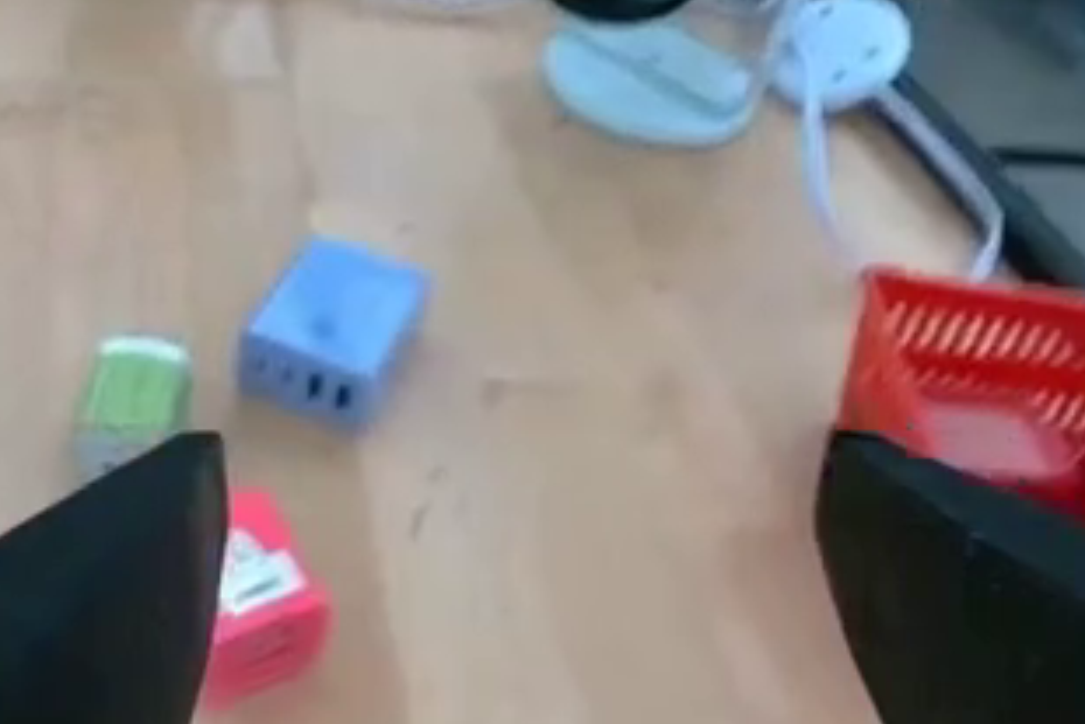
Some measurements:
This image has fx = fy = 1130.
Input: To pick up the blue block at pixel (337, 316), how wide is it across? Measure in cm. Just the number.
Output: 4.5
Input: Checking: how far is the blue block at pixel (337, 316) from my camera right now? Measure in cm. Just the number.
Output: 35.4
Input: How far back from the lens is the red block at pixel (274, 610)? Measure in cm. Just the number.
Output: 26.7
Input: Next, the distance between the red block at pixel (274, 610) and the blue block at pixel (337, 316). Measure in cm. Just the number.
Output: 11.0
